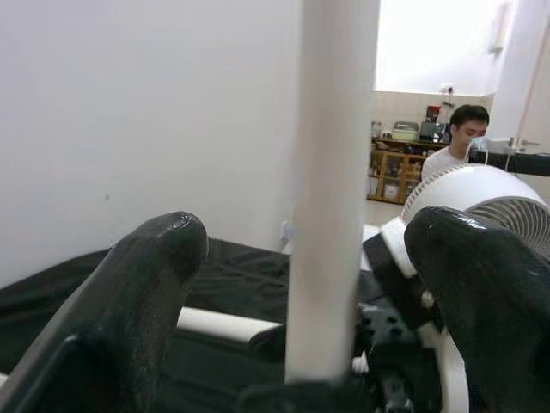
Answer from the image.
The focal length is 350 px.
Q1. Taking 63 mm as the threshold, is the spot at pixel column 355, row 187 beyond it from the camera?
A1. Yes

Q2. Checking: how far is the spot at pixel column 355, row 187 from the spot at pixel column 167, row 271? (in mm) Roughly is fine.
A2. About 63 mm

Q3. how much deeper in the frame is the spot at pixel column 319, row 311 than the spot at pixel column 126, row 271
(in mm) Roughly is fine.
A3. About 57 mm

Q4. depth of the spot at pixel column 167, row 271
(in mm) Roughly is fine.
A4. About 74 mm

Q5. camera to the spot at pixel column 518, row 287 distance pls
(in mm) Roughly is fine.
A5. About 62 mm

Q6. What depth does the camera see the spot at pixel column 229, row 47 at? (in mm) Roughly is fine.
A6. About 819 mm

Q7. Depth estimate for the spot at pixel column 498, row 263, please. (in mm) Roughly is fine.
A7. About 68 mm

